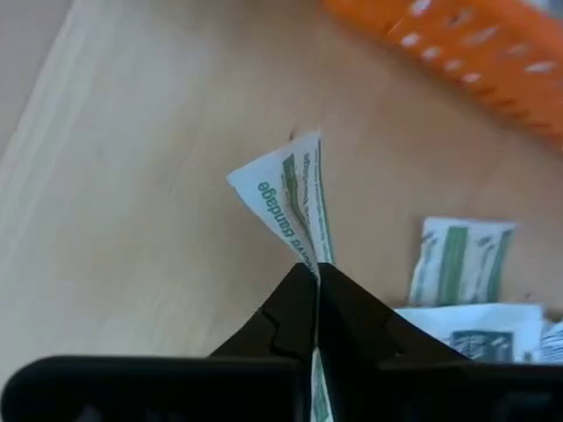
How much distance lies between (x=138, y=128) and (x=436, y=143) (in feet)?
0.307

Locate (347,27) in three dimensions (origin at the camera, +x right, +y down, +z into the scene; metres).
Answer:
(0.020, -0.056, 0.116)

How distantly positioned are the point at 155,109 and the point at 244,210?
0.040 metres

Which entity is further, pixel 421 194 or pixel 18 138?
pixel 421 194

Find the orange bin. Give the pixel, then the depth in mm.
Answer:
(496, 70), 102 mm

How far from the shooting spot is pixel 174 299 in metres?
0.118

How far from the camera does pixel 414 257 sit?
0.427 ft

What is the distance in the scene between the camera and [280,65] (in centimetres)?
11.4

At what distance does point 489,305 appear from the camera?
0.135 m

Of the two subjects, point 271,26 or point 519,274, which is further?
point 519,274

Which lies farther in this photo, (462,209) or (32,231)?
(462,209)

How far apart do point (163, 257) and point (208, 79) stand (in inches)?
2.17

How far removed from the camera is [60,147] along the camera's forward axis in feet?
0.347

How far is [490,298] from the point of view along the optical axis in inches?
5.35

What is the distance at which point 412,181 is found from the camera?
0.126 metres

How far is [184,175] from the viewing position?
0.113m

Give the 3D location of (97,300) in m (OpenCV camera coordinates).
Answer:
(-0.056, 0.028, 0.113)

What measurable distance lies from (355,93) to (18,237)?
0.361 feet
